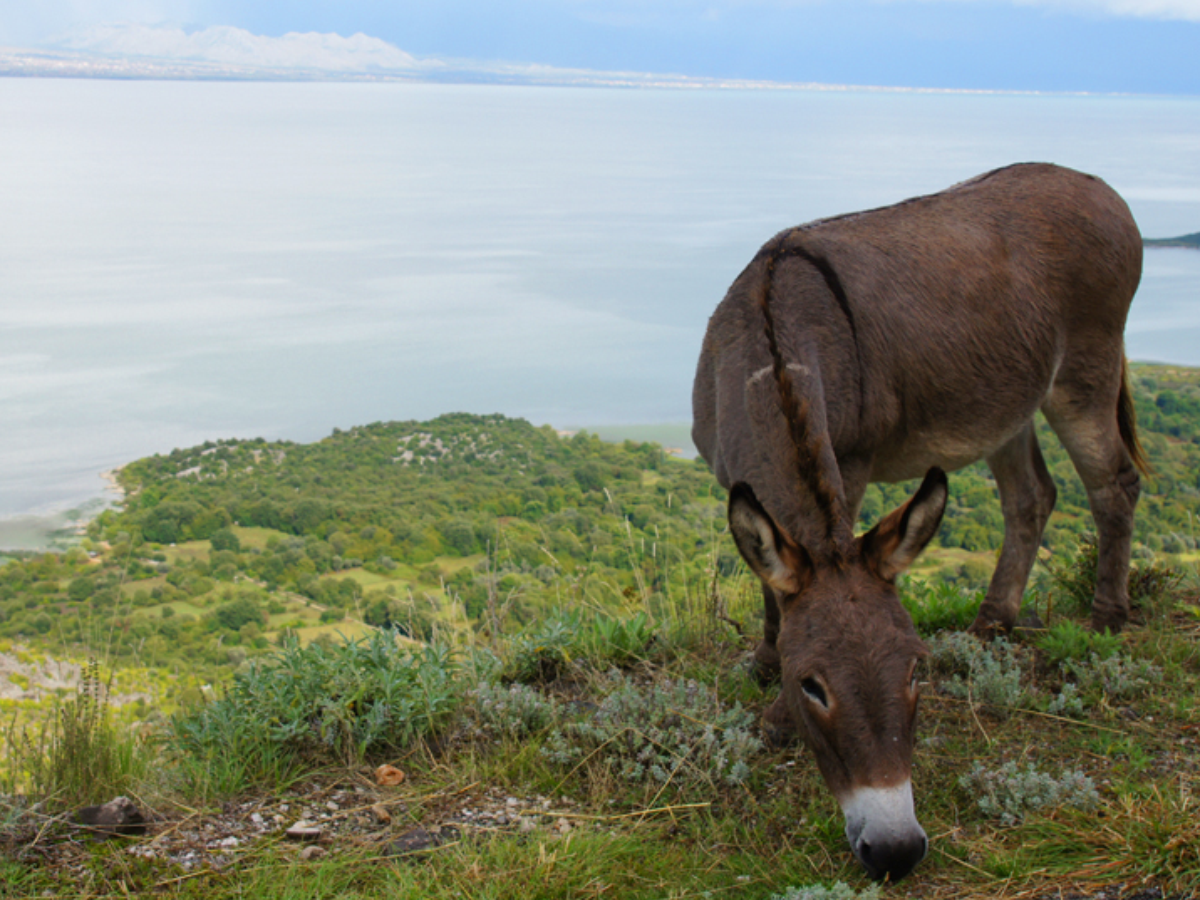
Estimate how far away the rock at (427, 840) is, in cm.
368.9
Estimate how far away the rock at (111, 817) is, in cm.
380.3
